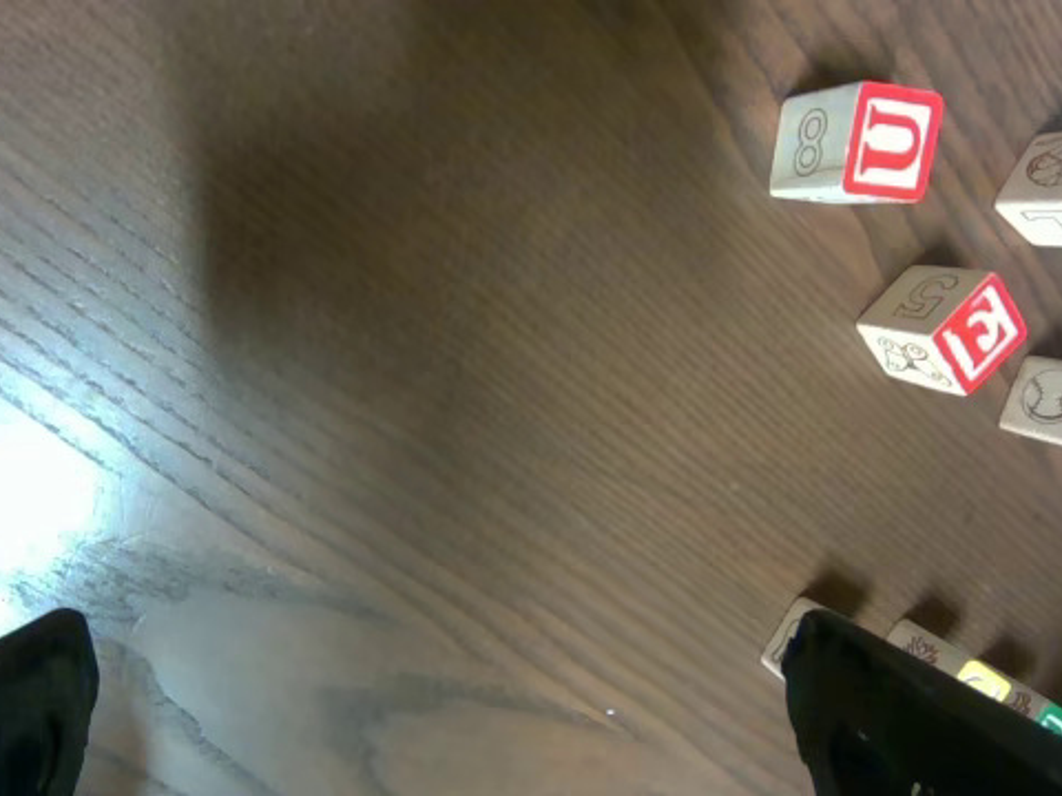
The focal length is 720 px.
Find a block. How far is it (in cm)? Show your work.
Pixel: (859, 129)
Edges: (850, 202), (863, 81)
Apparent span = √((863 − 850)² + (202 − 81)²) = 122 px
Actual span ≈ 3.2 cm
Distance = focal length × actual span / apparent span = 720 × 3.2 / 122 = 18.9 cm
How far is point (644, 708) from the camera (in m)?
0.267
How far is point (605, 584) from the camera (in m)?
0.249
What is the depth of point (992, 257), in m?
0.260
